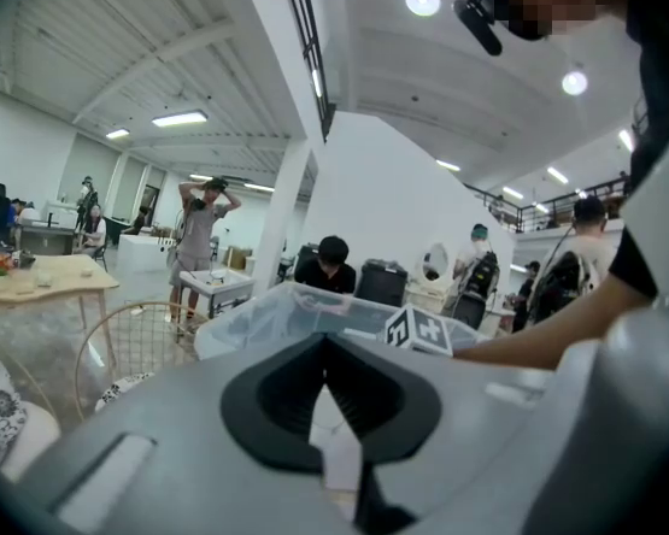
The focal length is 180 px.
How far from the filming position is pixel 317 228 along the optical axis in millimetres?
2859

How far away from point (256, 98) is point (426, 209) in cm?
300.8

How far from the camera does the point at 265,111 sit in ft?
5.691

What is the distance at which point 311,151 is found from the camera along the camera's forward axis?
2.229 metres

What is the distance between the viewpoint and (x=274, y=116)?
1.862 m

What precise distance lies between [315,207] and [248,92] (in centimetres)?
191.0

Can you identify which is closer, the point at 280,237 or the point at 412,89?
the point at 280,237

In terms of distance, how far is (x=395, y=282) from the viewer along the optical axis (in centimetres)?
219.6

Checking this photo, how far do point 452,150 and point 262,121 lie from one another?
262.37 inches

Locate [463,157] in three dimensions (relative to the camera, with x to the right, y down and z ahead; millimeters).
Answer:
(4966, -3971, 5347)

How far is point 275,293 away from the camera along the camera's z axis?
0.453m

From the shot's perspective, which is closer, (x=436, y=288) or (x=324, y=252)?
(x=324, y=252)

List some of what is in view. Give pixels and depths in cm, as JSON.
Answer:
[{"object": "bin", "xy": [281, 305], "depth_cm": 51.4}]

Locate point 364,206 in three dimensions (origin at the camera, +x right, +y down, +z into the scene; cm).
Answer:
(49.9, -98.1, 282.8)

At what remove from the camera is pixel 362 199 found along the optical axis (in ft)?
9.257

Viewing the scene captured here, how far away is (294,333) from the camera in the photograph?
58.7cm

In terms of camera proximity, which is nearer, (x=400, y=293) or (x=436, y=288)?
(x=400, y=293)

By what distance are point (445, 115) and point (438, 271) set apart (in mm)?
5068
